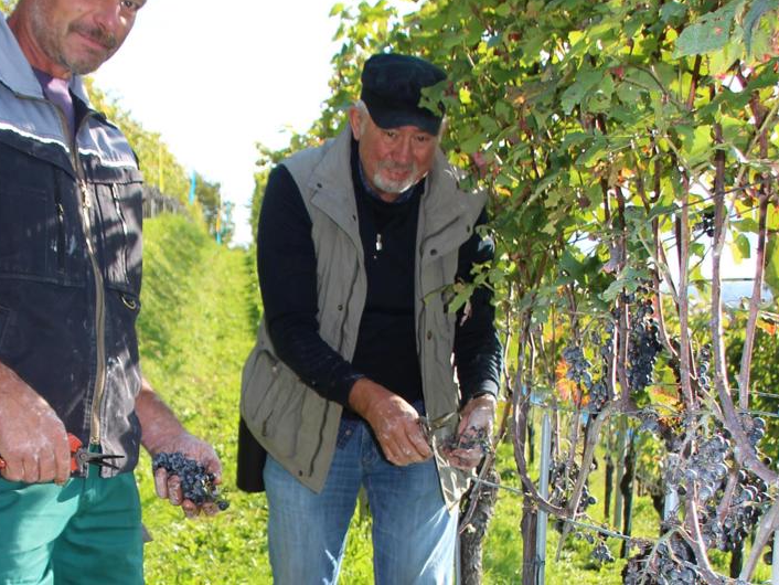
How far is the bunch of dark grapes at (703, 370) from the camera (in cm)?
194.7
